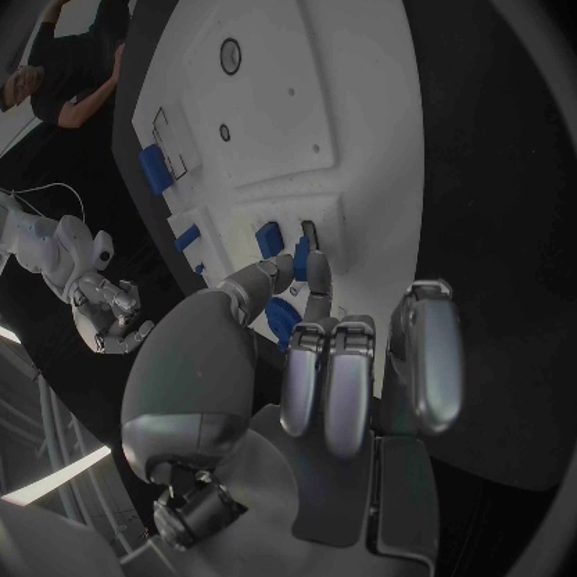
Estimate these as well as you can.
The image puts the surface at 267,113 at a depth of 96 millimeters.
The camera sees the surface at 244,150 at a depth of 123 millimeters.
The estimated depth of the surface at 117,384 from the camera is 856 millimeters.
